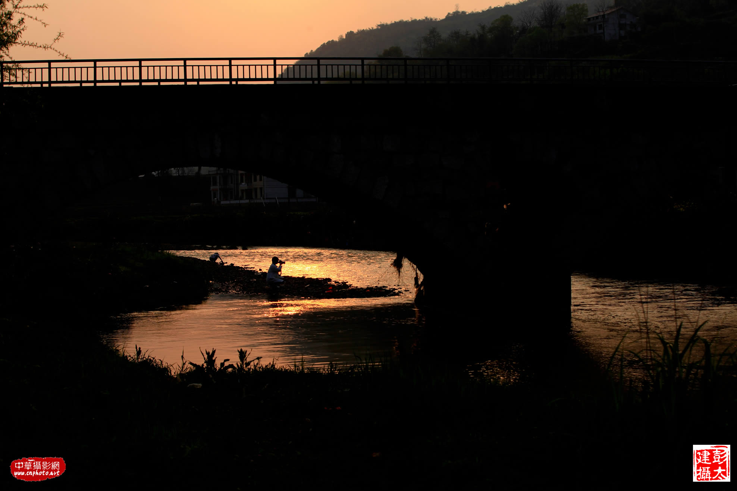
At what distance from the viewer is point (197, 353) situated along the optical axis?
11.8 metres

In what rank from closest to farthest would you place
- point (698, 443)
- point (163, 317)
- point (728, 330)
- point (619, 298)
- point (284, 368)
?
point (698, 443)
point (284, 368)
point (728, 330)
point (163, 317)
point (619, 298)

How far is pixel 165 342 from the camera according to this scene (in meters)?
13.2

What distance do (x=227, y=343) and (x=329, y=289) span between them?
1025cm

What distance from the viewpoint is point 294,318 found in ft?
55.5

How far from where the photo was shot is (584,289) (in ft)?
75.5

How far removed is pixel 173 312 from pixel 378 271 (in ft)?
42.0

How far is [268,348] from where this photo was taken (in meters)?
12.6

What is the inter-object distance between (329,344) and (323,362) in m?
1.95

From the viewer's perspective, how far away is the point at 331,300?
20861 mm

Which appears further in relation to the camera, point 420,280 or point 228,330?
point 420,280

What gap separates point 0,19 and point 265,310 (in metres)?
9.31

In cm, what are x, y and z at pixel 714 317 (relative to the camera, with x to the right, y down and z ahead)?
(832, 174, 1601)

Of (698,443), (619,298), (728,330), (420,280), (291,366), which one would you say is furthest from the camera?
(420,280)

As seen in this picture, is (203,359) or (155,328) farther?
(155,328)

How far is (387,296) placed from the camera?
21.7 m

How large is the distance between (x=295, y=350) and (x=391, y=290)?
420 inches

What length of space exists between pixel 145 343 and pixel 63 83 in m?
6.01

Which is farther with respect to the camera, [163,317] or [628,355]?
[163,317]

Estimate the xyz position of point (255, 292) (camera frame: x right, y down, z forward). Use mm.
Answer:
(-3910, 1634, 23007)

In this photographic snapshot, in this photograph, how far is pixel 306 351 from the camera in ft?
40.5

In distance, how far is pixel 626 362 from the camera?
37.1ft

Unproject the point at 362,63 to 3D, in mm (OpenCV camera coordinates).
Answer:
(-135, -4142, 15206)
